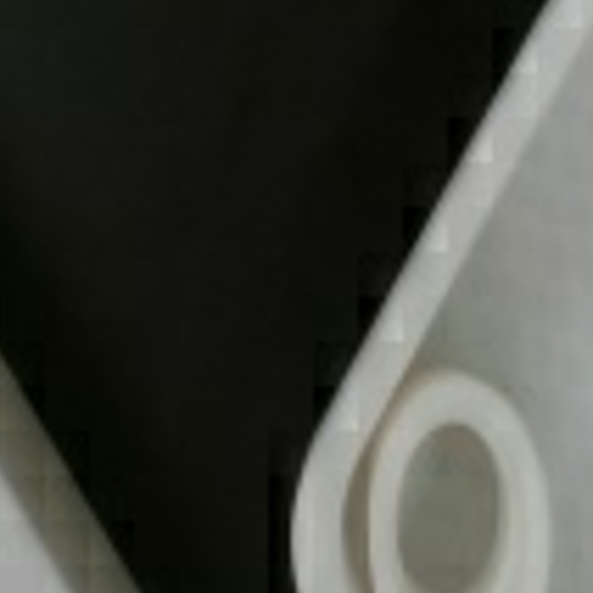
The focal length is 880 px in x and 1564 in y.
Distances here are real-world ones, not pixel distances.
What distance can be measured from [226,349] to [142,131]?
0.03m

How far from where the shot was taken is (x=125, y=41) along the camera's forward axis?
19.3 centimetres

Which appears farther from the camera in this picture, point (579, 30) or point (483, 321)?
point (483, 321)

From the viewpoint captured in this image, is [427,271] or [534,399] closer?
[427,271]

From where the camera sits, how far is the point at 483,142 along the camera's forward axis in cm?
16.0

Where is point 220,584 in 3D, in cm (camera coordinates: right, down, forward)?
(-1.7, 3.6, 19.2)

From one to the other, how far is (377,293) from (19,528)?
77mm

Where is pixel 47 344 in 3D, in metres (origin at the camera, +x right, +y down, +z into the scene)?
(-0.054, 0.006, 0.194)

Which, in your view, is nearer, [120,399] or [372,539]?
[372,539]

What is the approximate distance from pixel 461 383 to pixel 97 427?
0.08 metres

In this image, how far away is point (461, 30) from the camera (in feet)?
0.62

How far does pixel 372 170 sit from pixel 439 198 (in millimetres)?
15

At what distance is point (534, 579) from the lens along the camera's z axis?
161 mm

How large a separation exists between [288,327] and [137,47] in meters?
0.05

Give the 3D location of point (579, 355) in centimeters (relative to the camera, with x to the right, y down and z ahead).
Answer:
(6.0, 0.7, 18.6)

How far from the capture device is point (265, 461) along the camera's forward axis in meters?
0.19

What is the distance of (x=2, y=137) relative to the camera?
0.638 ft

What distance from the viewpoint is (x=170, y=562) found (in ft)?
0.63

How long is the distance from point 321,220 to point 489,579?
5.5 centimetres

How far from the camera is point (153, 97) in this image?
19.3cm

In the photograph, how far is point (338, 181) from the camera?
0.19 meters
